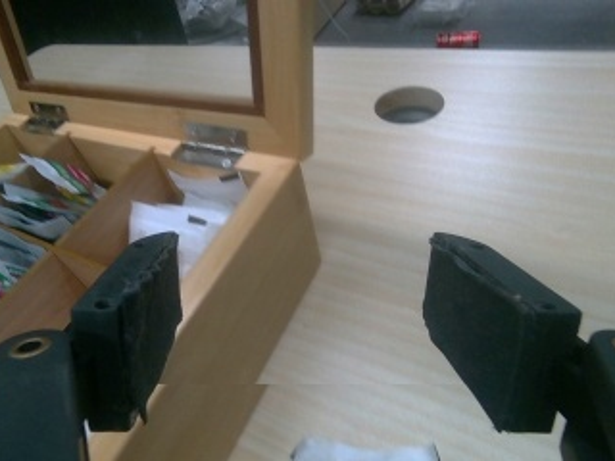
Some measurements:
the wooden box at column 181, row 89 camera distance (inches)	8.3
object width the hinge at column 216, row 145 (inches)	0.7
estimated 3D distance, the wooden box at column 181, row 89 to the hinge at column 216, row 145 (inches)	1.4
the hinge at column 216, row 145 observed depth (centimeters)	20.2
